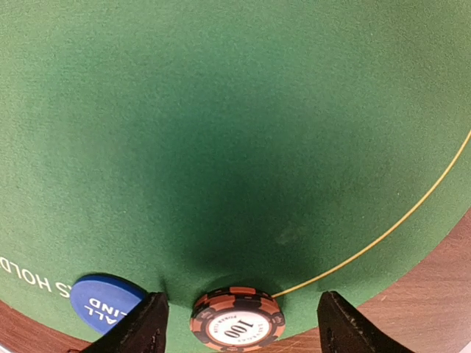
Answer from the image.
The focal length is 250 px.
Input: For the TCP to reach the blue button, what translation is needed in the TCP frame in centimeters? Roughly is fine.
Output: Left: 6 centimeters, then down: 0 centimeters, then back: 0 centimeters.
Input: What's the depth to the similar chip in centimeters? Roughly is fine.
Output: 9 centimeters.
